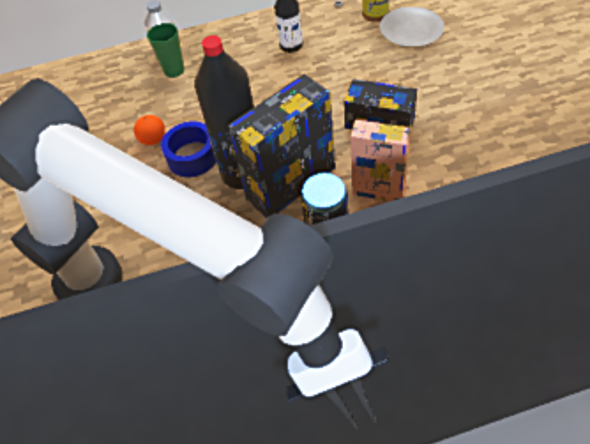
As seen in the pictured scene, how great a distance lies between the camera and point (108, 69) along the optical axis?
4.388 feet

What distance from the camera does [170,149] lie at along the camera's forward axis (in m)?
1.146

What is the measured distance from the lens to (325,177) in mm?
933

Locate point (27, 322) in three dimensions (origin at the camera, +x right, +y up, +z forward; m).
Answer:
(-0.287, -0.106, 0.664)

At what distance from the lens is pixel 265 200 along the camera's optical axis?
40.14 inches

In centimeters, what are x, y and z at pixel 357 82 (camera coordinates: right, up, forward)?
(12.1, 26.8, 113.3)

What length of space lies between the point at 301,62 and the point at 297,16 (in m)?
0.100

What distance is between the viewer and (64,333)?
0.695 meters

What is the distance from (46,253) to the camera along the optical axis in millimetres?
856

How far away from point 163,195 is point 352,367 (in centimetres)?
27.7

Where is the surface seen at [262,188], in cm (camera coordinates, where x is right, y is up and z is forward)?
(-5.4, 5.6, 98.9)

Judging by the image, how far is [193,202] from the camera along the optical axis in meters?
0.604

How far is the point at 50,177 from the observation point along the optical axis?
2.015 ft

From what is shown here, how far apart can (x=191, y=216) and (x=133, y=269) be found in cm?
48.1

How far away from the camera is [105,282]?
0.987 meters

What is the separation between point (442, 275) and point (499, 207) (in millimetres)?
147

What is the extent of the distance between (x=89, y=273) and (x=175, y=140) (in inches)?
12.66

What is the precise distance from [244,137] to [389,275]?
0.303m
